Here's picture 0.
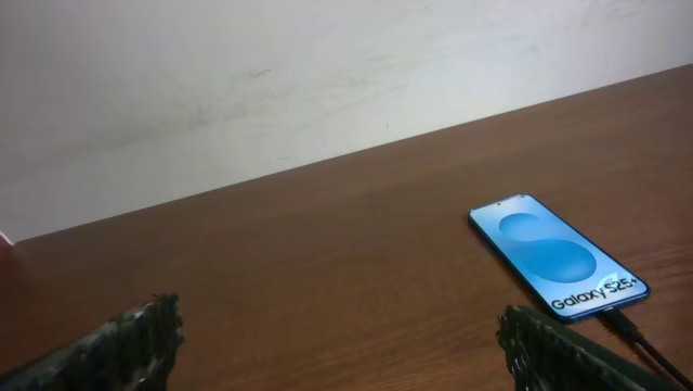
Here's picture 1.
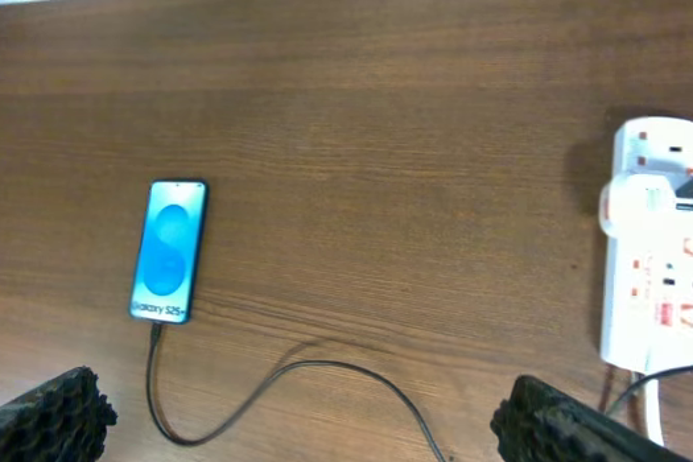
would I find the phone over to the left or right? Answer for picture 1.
left
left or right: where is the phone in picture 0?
right
